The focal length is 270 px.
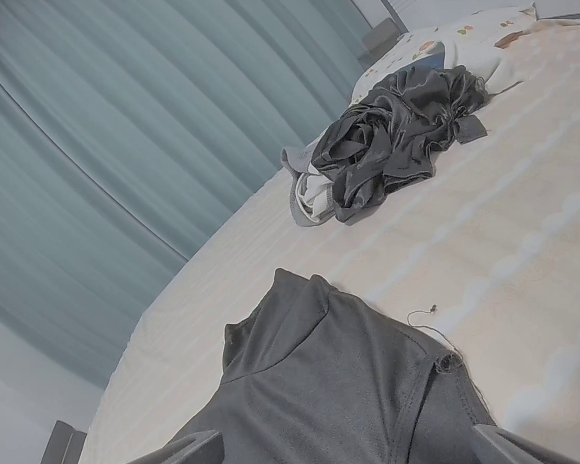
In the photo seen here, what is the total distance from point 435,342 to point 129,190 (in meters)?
1.826

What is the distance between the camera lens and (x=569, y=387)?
7.3 centimetres

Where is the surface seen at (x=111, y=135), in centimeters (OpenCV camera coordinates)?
(-104.1, -59.7, 148.0)

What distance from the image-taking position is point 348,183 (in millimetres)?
367

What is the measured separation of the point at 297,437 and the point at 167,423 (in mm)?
295

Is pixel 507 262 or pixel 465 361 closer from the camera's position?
pixel 465 361

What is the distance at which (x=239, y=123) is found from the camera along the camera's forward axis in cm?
153.2

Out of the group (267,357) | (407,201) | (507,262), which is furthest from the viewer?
(407,201)

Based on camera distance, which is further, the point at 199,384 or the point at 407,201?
the point at 199,384

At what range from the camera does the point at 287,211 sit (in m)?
0.643

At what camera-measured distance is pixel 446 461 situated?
0.293 feet

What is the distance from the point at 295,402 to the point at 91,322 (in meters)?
2.291

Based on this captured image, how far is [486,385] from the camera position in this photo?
10.9cm

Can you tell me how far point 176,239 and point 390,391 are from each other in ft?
5.728

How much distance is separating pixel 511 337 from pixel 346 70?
1.720m

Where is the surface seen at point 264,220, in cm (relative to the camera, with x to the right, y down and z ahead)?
(-6.7, -3.2, 73.5)

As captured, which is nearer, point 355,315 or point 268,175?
point 355,315

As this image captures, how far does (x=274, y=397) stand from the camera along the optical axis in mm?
218

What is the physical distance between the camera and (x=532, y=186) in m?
0.185

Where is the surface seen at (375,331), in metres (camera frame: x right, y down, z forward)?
(0.063, 0.073, 0.184)

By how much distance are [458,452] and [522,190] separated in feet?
0.719

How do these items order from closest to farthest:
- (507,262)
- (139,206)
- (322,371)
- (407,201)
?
(507,262) → (322,371) → (407,201) → (139,206)

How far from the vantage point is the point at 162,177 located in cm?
158.6
